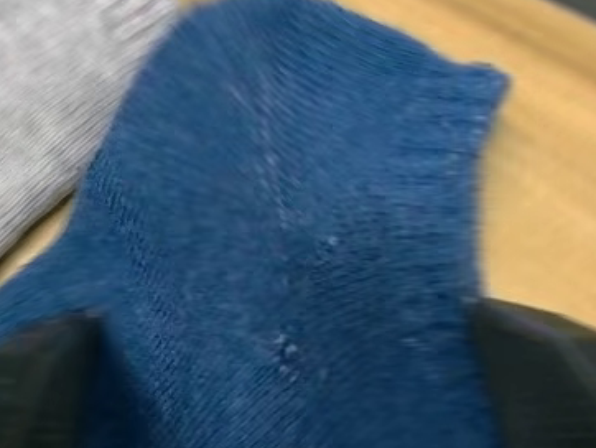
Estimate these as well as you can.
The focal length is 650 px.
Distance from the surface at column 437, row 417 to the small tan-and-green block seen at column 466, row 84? The camera can't see the small tan-and-green block from here.
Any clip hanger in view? no
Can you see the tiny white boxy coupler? no
Need depth of the surface at column 486, row 14 from the camera. approximately 0.142 m
Is a blue sock visible? yes
